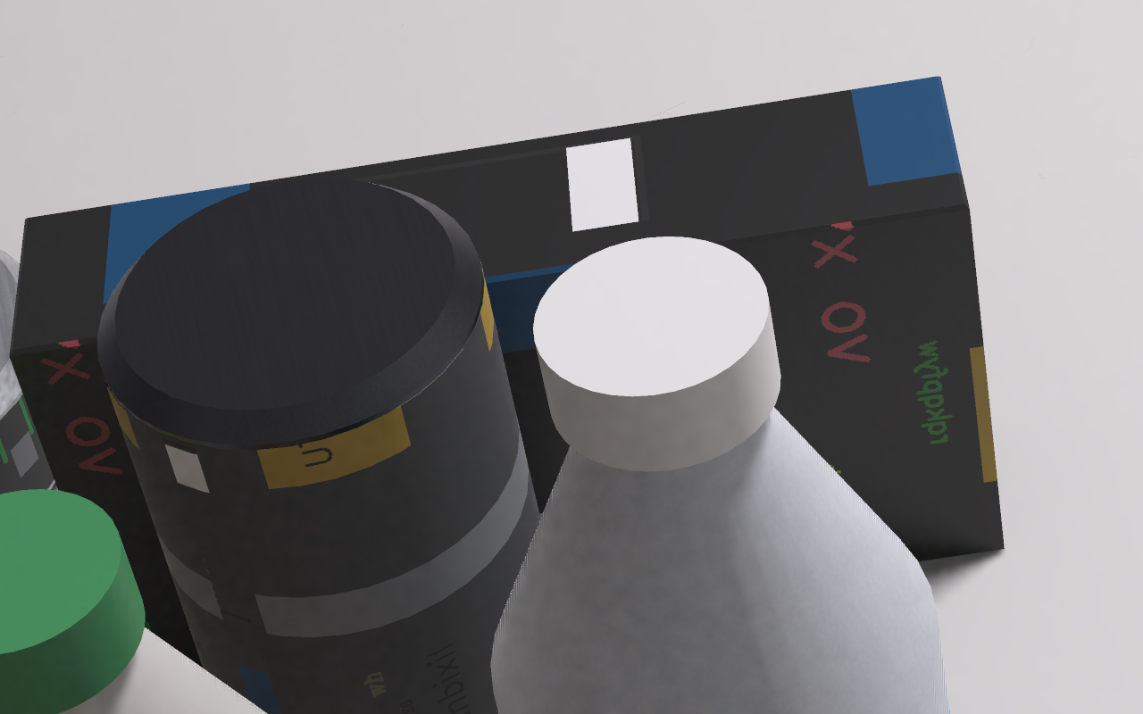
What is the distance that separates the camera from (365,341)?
546 millimetres

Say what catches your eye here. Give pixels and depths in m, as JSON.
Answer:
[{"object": "can", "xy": [326, 445], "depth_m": 0.538}]

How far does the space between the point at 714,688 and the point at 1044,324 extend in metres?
0.29

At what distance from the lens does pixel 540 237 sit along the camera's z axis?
61.0cm

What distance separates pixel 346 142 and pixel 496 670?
0.34 meters

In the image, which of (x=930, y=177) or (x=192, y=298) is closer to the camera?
(x=192, y=298)

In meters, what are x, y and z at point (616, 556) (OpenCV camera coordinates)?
(0.006, 0.026, 0.431)

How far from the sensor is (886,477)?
25.26 inches

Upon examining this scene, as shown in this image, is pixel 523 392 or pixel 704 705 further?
pixel 523 392

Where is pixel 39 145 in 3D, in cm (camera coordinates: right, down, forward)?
(-12.8, -5.1, 80.5)

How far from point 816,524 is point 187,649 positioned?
0.25 m

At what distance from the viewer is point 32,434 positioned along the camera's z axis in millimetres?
698

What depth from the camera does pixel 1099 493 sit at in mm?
664

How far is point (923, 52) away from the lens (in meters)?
0.78

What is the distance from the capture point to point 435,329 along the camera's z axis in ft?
1.79

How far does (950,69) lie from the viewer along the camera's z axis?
0.77 m

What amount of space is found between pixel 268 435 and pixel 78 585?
107 mm

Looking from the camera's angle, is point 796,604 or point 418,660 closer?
point 796,604
